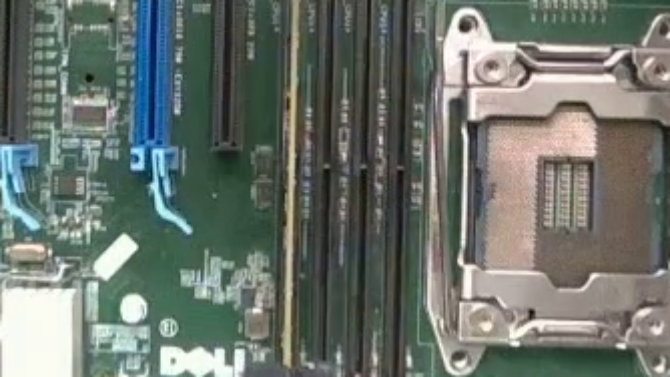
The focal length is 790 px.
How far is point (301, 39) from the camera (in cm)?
22.2
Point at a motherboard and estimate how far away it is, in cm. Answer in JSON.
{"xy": [374, 43], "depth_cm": 22.1}
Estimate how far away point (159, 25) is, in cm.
21.6
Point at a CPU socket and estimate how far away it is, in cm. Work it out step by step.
Position in the image: (568, 153)
Endpoints: (565, 346), (572, 47)
Apparent span = √((572 − 565)² + (346 − 47)²) = 299 px
Real span ≈ 8.2 cm
Depth = focal length × real span ÷ apparent span = 790 × 8.2 ÷ 299 = 21.7 cm
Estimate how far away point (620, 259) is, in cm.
21.9
